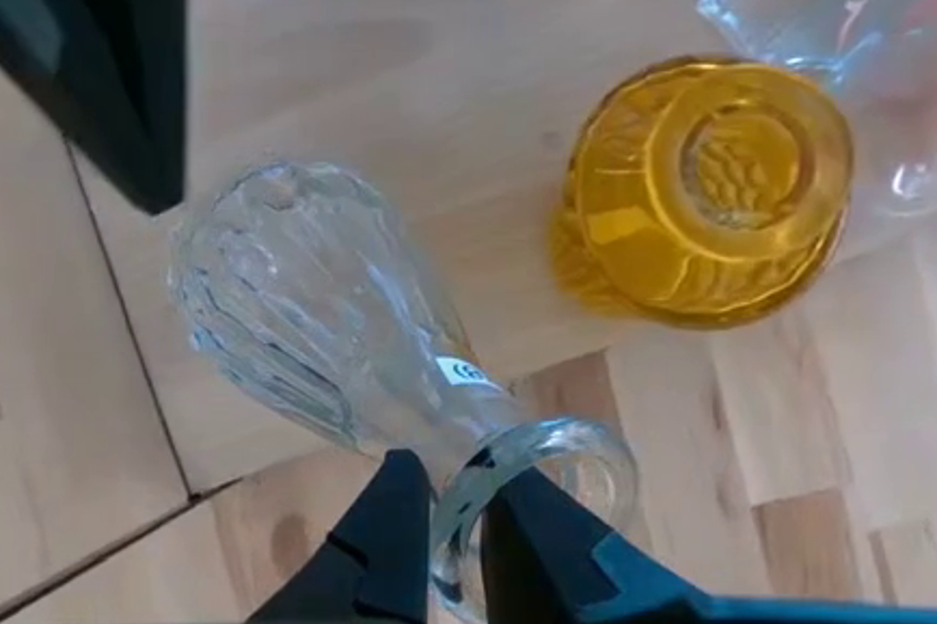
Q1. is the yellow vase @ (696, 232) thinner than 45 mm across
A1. No.

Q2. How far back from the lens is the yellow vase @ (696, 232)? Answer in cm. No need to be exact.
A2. 16 cm.

